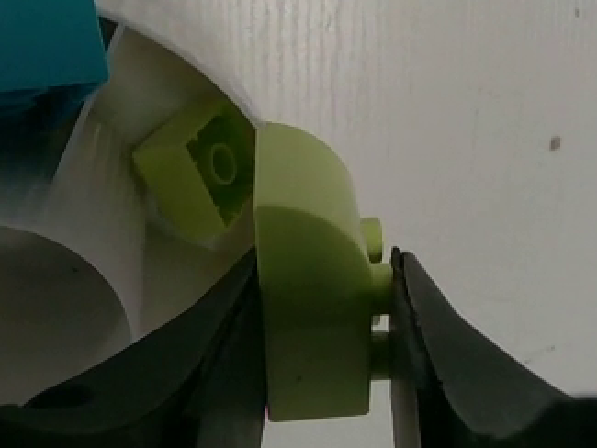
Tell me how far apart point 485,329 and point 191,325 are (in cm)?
26.4

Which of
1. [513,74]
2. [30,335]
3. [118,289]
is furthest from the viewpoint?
[513,74]

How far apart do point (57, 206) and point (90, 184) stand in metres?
0.02

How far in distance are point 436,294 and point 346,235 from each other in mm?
25

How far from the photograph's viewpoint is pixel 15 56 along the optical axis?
0.459 ft

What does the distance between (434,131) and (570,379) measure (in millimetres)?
161

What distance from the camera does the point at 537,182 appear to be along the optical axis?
31.0cm

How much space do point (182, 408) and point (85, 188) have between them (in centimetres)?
11.5

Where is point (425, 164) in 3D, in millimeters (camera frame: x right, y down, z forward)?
(53, -25, 296)

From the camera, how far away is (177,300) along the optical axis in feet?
0.69

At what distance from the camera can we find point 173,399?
0.234 feet

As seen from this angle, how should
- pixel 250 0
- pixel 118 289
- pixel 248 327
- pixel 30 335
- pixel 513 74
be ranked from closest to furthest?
pixel 248 327
pixel 118 289
pixel 30 335
pixel 250 0
pixel 513 74

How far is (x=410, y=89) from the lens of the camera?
0.921ft

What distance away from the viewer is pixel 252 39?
0.26m

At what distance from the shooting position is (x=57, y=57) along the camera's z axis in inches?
5.64

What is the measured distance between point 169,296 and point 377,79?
0.398ft

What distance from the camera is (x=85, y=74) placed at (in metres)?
0.15

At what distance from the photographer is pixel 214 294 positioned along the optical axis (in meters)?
0.11

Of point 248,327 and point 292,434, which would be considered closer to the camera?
point 248,327

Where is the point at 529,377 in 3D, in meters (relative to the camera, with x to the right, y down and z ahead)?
(0.026, 0.017, 0.079)

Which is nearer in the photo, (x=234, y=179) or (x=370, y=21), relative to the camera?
(x=234, y=179)

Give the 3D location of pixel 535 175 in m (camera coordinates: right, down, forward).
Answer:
(0.104, -0.021, 0.309)

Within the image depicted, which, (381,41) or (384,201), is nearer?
(381,41)
